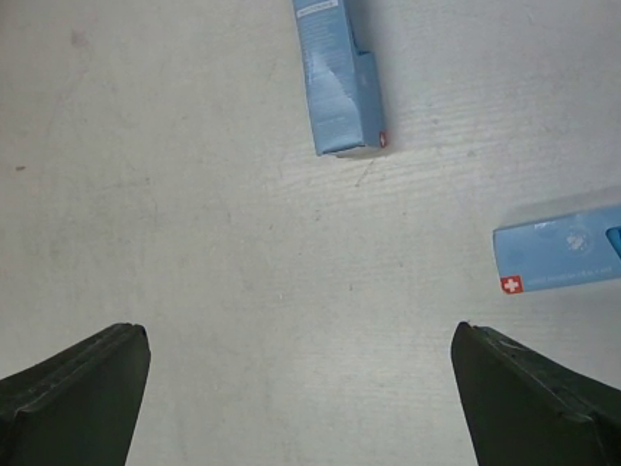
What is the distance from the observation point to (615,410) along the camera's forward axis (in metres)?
0.084

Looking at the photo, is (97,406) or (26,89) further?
(26,89)

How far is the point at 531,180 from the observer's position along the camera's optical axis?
331mm

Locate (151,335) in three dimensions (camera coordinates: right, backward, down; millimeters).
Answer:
(-130, -457, 84)

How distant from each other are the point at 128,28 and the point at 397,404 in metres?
0.347

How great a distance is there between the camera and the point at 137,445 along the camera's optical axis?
1.553ft

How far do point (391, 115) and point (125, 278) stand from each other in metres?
0.254

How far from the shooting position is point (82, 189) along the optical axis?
18.77 inches

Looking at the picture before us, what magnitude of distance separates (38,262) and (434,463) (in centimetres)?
37.8

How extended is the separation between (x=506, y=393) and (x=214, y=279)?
33.7 centimetres

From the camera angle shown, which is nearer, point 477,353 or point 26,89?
point 477,353

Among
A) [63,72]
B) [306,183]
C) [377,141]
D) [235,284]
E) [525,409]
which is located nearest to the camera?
[525,409]

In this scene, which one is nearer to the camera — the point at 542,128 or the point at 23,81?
the point at 542,128

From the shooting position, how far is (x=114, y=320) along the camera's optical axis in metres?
0.473

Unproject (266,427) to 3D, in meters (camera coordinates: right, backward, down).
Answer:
(-0.033, -0.418, 0.146)

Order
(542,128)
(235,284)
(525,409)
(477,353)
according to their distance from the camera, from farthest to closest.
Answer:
(235,284) > (542,128) > (477,353) > (525,409)

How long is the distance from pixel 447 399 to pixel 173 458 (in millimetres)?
238

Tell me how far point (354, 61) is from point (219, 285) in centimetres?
19.3

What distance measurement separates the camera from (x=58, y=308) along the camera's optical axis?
0.500 meters

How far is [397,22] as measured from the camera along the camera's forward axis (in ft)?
1.172

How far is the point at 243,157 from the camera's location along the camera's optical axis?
0.410m

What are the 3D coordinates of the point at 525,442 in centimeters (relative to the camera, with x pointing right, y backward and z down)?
(3.9, -10.0, 3.8)

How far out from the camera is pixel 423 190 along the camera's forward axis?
1.175 feet
